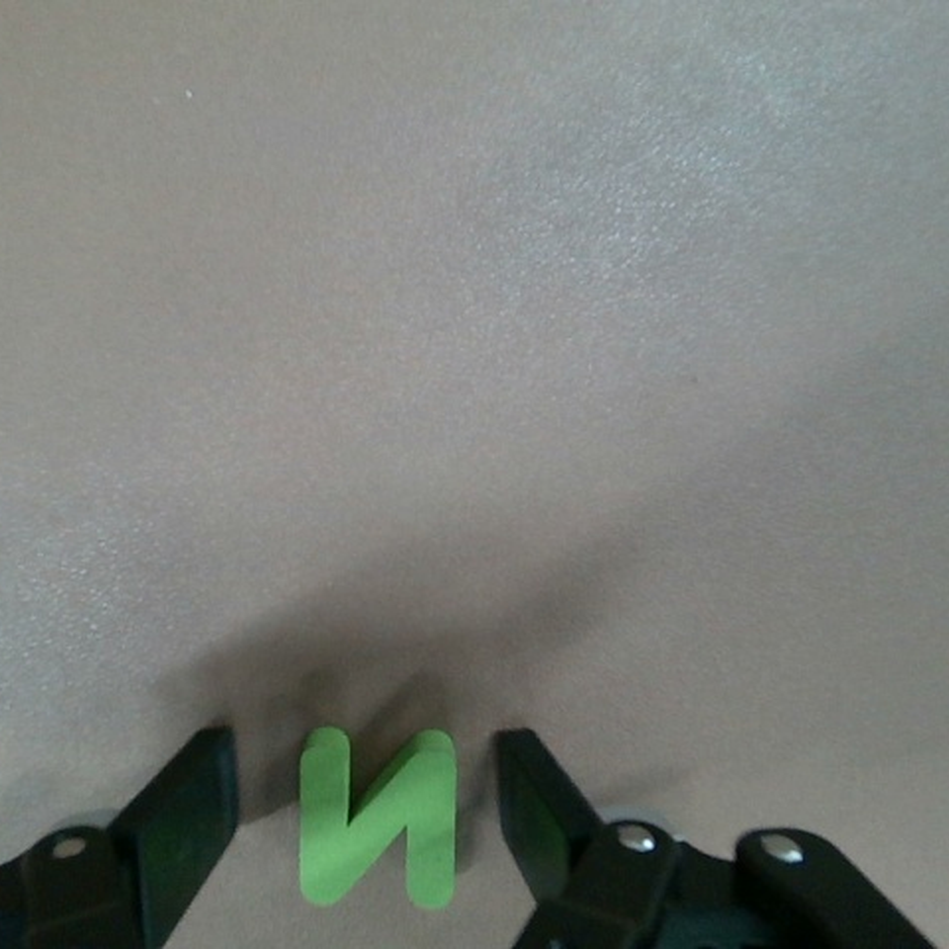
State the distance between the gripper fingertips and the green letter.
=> 2 centimeters
